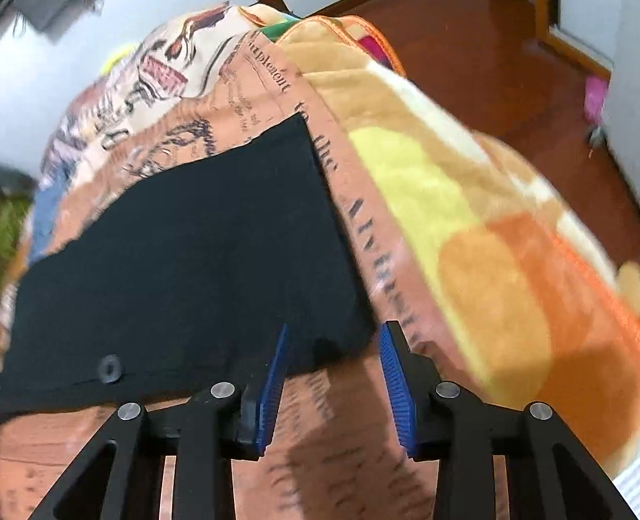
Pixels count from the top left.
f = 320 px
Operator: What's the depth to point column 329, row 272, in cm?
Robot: 17 cm.
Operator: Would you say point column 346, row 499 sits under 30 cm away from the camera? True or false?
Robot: True.
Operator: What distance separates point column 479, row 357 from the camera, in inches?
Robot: 5 in.
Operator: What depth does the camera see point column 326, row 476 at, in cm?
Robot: 12 cm.
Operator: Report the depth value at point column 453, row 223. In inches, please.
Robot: 7 in.
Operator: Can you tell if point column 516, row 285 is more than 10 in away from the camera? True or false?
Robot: False.
